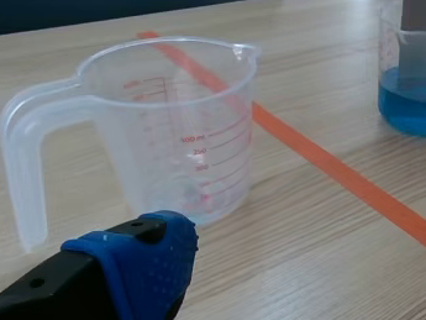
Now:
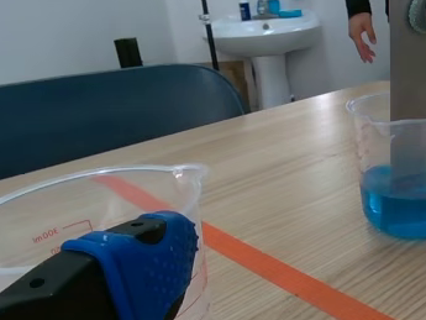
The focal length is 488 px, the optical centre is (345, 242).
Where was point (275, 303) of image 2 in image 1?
[297, 166]
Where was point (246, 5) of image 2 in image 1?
out of view
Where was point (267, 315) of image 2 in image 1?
[289, 174]
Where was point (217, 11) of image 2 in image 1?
out of view
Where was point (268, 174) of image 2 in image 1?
[300, 59]
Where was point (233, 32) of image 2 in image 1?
out of view
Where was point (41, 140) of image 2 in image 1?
out of view
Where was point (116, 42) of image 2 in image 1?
out of view
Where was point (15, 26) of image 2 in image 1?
out of view
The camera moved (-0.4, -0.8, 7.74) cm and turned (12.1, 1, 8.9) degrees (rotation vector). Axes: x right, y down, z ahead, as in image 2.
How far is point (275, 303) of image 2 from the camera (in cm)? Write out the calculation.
Match in image 1: (297, 166)
Lens distortion: small
Corrected for the turn = (297, 166) rotated by (-12.1, -1, -8.9) degrees = (286, 278)
Parallax in y = 278 − 303 = -25 px
Pixels from centre = 278 − 242 = 36 px
Depth = (focal length × move down − pixels from centre × move ahead) ÷ parallax = (488 × (-0.8) − 36 × 7.74) ÷ (-25) = (-390.4 − 278.64) ÷ (-25) = -669.04 ÷ (-25) = 26.8 cm
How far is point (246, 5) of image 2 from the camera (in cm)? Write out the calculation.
Match in image 1: out of view, so can't triangulate
Depth ≈ 242.7 cm
